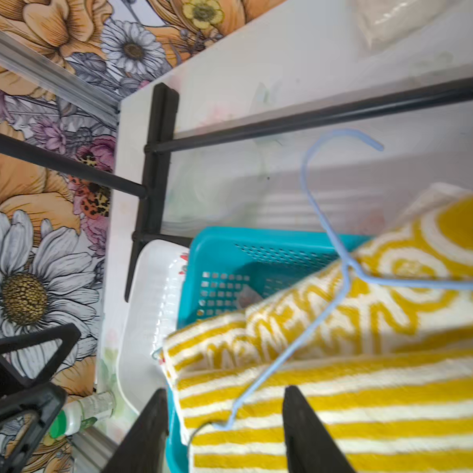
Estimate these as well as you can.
**Determine how far the end effector tips are from the yellow-striped towel @ (440, 380). Use millimetres.**
roughly 113 millimetres

